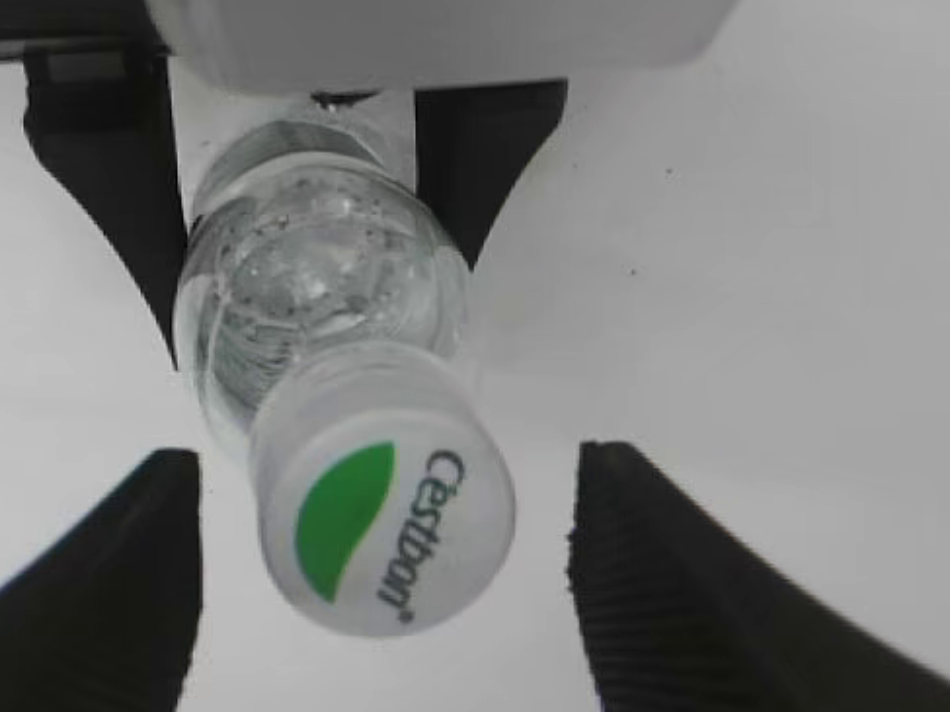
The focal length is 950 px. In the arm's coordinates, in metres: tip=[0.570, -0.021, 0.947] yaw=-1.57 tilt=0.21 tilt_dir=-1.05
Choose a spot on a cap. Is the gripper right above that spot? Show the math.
Cap: at (383, 517)
Spot straight below the gripper: (395, 520)
Error right in the picture: about -0.003 m
Error up in the picture: about 0.006 m
Picture right, in the arm's axes = (cos(yaw), sin(yaw)) = (cos(-1.57), sin(-1.57)) = (0.001, -1.000)
Picture up, in the arm's axes = (-sin(yaw), cos(yaw)) = (1.000, 0.001)
Move = error right * picture right + error up * picture up = -0.003 * (0.001, -1.000) + 0.006 * (1.000, 0.001) = (0.006, 0.003) m
Goal = tip + move = (0.570, -0.021) + (0.006, 0.003) = (0.576, -0.018) m
Length of the move = sqrt(0.006^2 + 0.003^2) = 0.007 m
Lined up (within 0.02 m)? 0.007 < 0.02, so yes
